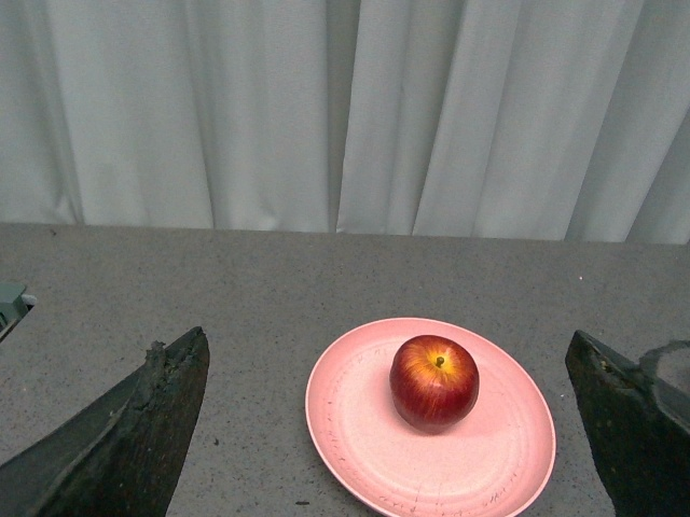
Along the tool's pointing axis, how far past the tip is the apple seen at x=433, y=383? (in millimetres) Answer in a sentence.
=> The forward offset of the apple seen at x=433, y=383 from the gripper's fingertips along the gripper's pointing direction is 182 millimetres.
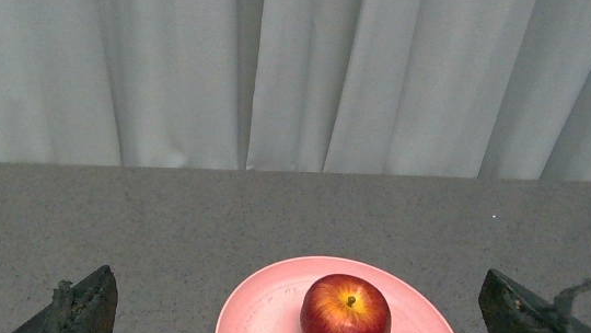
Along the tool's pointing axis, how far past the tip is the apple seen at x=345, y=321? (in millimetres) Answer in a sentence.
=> The forward offset of the apple seen at x=345, y=321 from the gripper's fingertips along the gripper's pointing direction is 183 millimetres.
